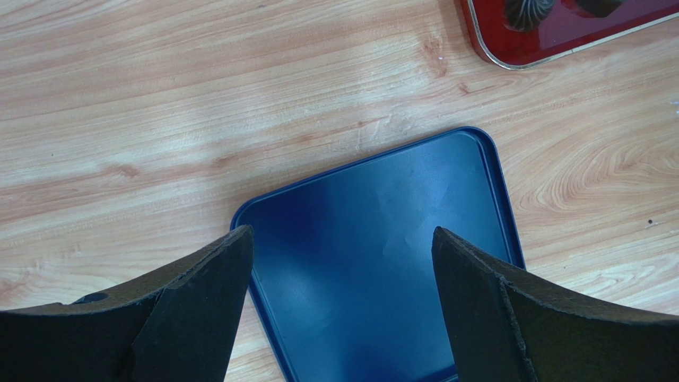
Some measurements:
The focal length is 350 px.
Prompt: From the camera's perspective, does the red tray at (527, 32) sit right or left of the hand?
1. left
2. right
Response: 2

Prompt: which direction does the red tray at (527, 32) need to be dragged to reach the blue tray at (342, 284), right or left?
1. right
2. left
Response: 2

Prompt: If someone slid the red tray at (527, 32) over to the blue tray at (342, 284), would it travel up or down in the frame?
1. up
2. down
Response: 2

